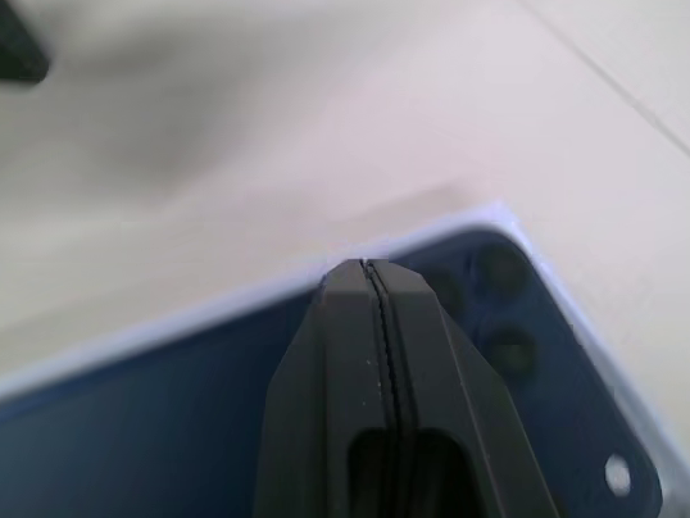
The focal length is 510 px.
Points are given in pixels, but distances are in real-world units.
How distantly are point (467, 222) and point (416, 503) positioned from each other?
0.105 meters

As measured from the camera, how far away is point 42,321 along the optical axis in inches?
4.62

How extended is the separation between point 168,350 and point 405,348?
0.051 metres

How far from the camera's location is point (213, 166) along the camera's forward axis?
0.149 m

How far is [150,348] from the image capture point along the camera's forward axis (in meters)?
0.097

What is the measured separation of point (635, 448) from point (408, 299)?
73 mm

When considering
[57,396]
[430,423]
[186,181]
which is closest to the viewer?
[430,423]

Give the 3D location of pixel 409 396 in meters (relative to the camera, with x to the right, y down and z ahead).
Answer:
(0.008, 0.016, 0.061)

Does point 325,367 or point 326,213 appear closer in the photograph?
point 325,367

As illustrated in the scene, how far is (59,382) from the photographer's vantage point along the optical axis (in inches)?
3.75

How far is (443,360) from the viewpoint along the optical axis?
66mm

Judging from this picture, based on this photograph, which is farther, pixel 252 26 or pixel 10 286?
pixel 252 26

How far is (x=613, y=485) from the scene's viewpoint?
0.107 m

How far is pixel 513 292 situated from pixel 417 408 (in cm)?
7.5

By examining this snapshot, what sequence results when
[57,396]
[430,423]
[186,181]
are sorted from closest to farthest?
[430,423]
[57,396]
[186,181]

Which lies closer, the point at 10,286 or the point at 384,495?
the point at 384,495

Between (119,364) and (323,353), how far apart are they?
0.167ft

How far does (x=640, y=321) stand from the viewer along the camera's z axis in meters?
0.144

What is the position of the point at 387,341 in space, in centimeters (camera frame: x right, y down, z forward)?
(0.6, 1.1, 6.8)

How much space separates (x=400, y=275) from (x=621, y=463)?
0.224ft

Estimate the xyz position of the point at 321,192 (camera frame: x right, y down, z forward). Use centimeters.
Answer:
(-0.7, -2.0, 15.2)

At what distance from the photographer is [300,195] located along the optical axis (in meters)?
0.150

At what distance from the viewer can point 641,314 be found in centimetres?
14.6
